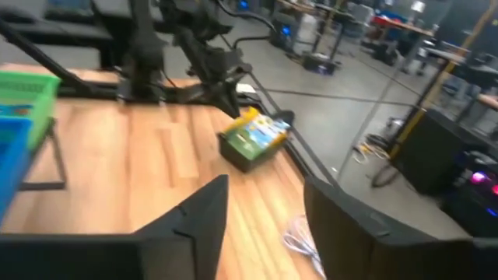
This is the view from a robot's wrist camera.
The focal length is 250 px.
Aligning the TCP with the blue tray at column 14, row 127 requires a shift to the left.
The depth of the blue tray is 26.0 cm.
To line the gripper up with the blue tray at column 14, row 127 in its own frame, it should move 25.3 cm to the left and 2.2 cm down.
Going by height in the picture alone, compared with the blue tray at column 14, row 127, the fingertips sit lower.
